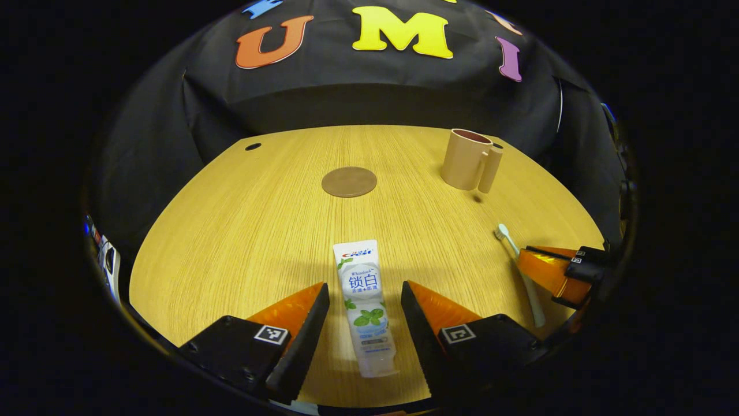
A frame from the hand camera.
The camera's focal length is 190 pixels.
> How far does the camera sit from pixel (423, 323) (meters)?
0.09 m
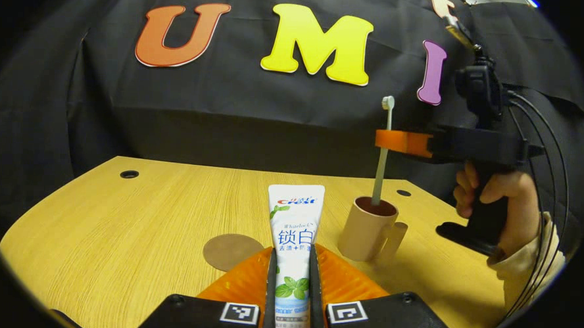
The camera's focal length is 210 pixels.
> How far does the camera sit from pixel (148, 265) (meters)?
0.19 m
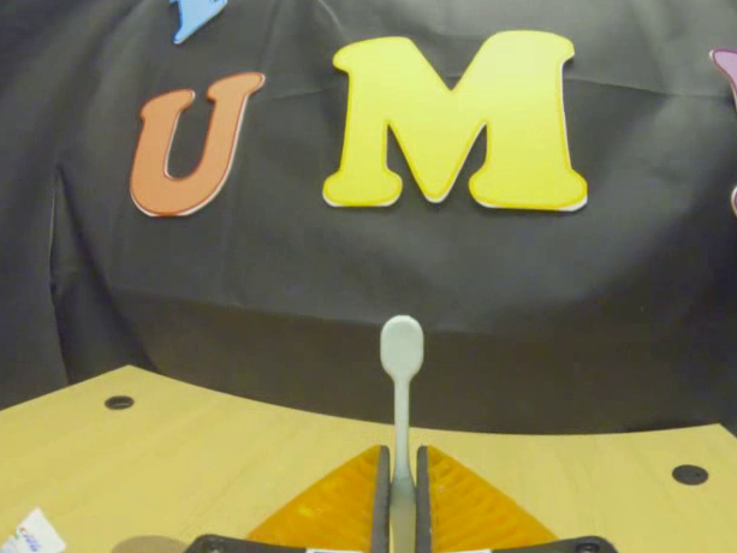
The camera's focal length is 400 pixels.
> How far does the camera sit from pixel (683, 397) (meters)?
0.37 m
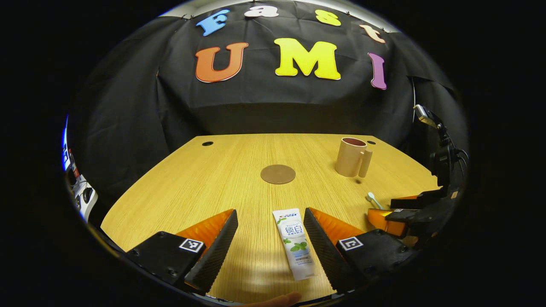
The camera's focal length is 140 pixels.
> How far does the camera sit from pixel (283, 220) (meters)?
0.20 m
